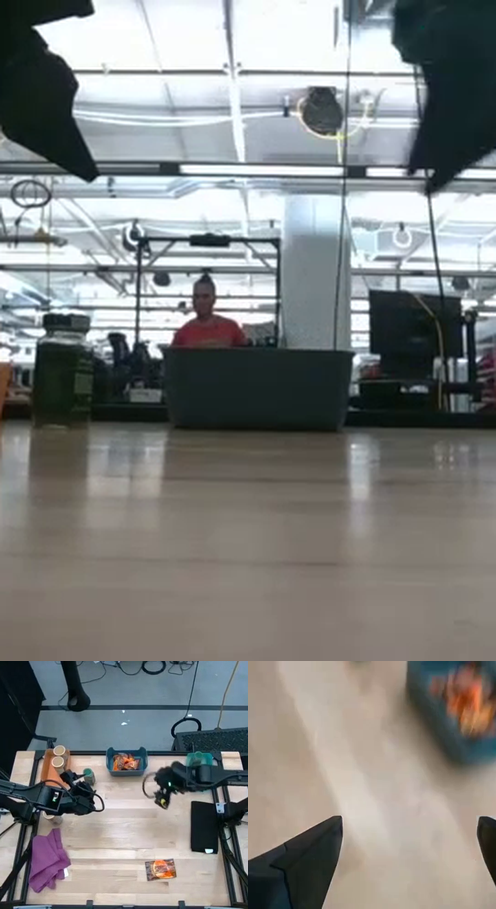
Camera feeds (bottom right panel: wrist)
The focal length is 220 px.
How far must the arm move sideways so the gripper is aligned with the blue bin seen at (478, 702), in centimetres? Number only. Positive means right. 12.4
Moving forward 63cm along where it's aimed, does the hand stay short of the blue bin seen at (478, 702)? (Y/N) N.
